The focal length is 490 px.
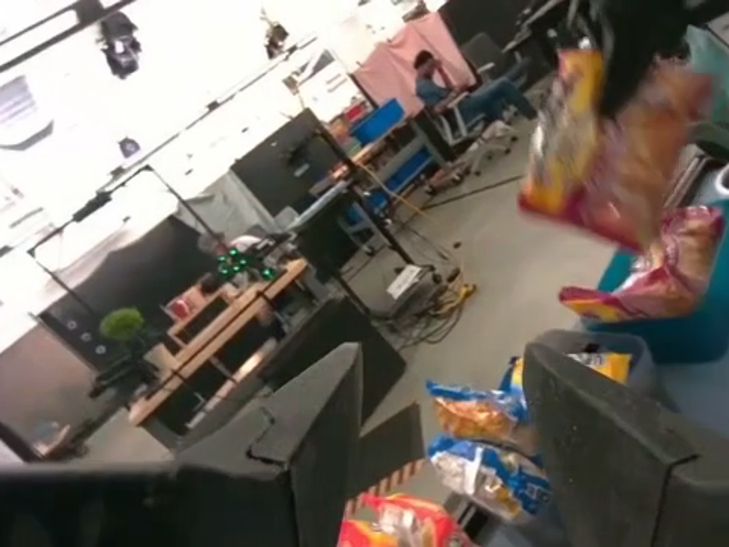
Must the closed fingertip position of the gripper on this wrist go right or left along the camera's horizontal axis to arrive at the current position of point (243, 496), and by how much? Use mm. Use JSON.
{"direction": "left", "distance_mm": 29}

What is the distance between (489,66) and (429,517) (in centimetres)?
512.7

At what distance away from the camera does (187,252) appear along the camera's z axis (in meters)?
3.690

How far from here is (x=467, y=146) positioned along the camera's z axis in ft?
17.671

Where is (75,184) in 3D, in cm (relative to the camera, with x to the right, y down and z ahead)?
(-234.5, -72.2, 416.0)

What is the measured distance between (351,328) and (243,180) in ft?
4.568

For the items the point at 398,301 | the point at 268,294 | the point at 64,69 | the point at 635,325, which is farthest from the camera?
the point at 64,69

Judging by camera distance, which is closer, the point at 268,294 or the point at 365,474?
the point at 365,474

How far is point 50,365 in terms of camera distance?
4.658m

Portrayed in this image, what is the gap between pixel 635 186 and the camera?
32.7 cm

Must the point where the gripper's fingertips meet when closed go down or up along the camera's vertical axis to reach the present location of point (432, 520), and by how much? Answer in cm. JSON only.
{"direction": "down", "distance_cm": 16.4}

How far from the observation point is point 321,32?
5091mm

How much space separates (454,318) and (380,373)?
58.7 cm

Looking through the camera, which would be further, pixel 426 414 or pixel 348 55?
pixel 348 55

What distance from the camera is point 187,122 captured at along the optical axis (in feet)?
14.709

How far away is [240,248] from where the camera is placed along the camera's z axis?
326.7 cm

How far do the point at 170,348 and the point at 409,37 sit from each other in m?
3.925

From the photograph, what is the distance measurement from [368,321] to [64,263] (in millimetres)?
2514

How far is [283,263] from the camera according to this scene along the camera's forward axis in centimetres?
333.7

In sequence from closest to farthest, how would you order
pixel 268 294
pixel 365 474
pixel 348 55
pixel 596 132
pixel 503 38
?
pixel 596 132
pixel 365 474
pixel 268 294
pixel 503 38
pixel 348 55

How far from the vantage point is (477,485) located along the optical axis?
0.373 metres

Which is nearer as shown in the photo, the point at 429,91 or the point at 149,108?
the point at 149,108

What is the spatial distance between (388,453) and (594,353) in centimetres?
195.5

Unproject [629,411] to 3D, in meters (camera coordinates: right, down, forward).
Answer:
(0.039, 0.020, 0.070)

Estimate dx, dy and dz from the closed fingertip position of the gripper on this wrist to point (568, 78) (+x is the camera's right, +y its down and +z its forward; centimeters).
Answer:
(12.7, -15.8, 23.0)

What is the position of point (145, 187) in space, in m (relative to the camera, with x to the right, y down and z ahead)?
(-1.733, -0.680, 4.030)

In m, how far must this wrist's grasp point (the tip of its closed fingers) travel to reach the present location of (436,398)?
0.355
